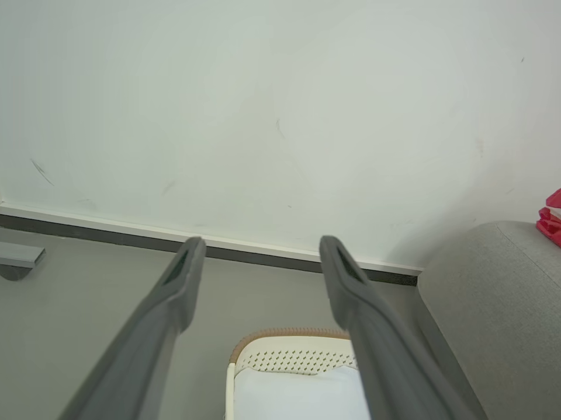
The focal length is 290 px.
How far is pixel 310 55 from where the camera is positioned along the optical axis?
51.5cm

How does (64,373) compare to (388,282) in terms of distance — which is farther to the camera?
(388,282)

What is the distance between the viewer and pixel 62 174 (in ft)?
1.908

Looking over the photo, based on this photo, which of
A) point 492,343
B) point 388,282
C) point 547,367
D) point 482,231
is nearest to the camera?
point 547,367

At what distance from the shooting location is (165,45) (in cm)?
47.8

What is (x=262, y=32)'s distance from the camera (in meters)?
0.487

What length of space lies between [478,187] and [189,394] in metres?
0.783

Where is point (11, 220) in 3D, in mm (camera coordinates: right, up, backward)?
(-643, -23, -613)

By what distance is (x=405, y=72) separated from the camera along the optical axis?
55.1 cm

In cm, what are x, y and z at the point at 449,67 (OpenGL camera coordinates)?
(31.1, 26.4, -55.4)

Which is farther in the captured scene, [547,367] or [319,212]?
[319,212]

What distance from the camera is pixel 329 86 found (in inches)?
21.65

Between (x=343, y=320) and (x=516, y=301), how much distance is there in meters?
0.572

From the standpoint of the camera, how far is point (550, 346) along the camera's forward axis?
0.430 metres

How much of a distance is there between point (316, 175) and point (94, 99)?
471 mm

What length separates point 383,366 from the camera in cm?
6.4

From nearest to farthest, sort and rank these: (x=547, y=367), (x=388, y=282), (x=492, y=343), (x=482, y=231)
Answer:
(x=547, y=367) → (x=492, y=343) → (x=482, y=231) → (x=388, y=282)

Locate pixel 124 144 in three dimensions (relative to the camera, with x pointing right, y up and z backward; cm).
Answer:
(-32.1, 13.5, -56.4)

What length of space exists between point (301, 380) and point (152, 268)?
42.5cm

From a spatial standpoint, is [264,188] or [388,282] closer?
[264,188]

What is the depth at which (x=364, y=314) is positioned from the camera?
3.01 inches

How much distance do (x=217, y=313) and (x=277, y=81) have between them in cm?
49.8

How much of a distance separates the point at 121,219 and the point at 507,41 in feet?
2.856
